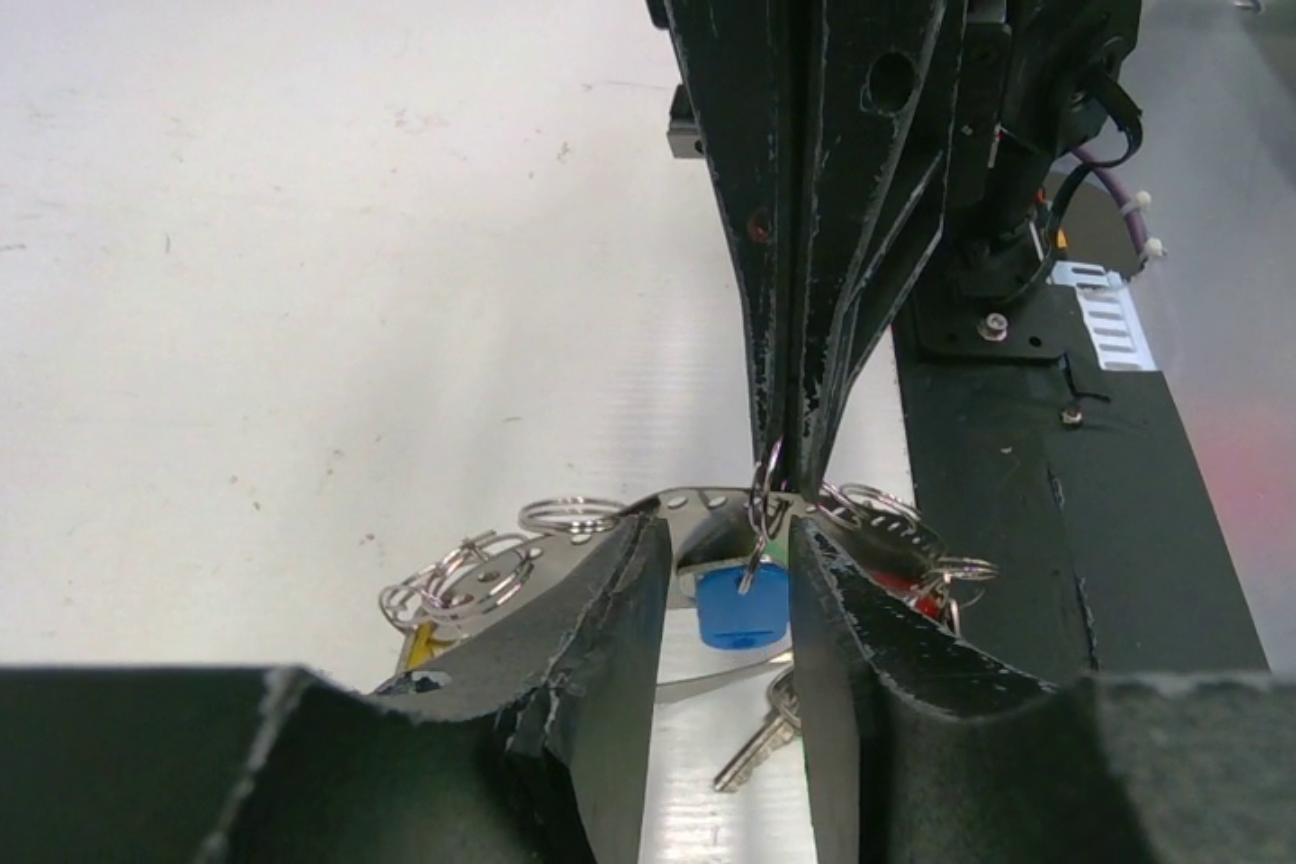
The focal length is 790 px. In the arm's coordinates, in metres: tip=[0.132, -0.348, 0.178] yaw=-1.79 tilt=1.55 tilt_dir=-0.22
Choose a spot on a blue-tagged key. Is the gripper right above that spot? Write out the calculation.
Blue-tagged key: pixel (746, 620)
Going straight down, the gripper lands at: (716, 598)
Offset right in the picture ~ 0.007 m
Offset up in the picture ~ 0.000 m
Picture right, in the arm's axes = (cos(yaw), sin(yaw)) = (cos(-1.79), sin(-1.79)) = (-0.217, -0.976)
Picture up, in the arm's axes = (-sin(yaw), cos(yaw)) = (0.976, -0.217)
Move = offset right * picture right + offset up * picture up = 0.007 * (-0.217, -0.976) + 0.000 * (0.976, -0.217) = (-0.002, -0.007) m
Target = tip + move = (0.132, -0.348) + (-0.002, -0.007) = (0.130, -0.355) m
Distance to move = sqrt((-0.002)**2 + (-0.007)**2) = 0.007 m
Lined up (within 0.02 m)? 0.007 < 0.02, so yes
